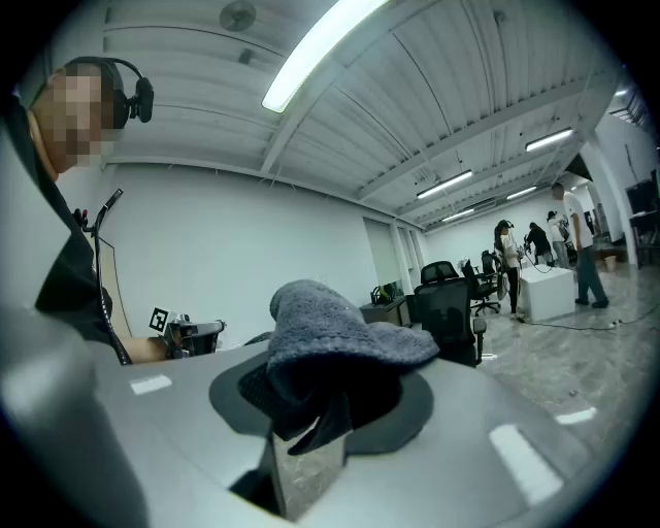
Hey, which is nearer the camera, point (218, 241) or the chair seen at (451, 310)?
Answer: The chair seen at (451, 310).
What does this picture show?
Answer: A fisheye view of a large indoor workspace, with a grey fabric item close to the camera, a person wearing a headset on the left, and chairs and several people in the background.
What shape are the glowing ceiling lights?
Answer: Long, narrow strips
Does point (260, 257) lie farther from the camera than point (382, 153)? Write 1 for yes and 0 for no.
Answer: 0
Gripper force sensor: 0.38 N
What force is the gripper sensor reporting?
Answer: The gripper force sensor reports 0.38 N.
Range to point (299, 134)? I need it in m.
Answer: 1.6 m.
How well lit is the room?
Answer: Brightly lit by overhead lights
